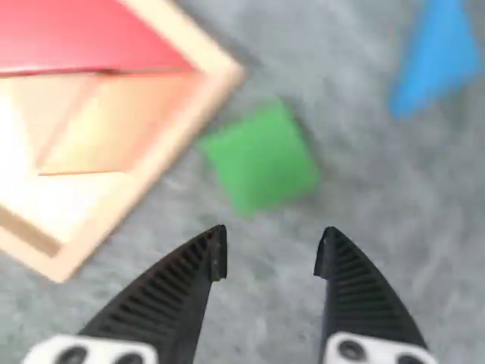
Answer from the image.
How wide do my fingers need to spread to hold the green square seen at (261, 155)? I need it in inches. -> Approximately 1.6 inches.
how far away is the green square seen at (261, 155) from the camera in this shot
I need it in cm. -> About 13.2 centimeters.
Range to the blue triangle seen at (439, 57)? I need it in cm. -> 12.2 centimeters or so.
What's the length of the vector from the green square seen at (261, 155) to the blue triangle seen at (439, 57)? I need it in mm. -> Roughly 73 millimeters.
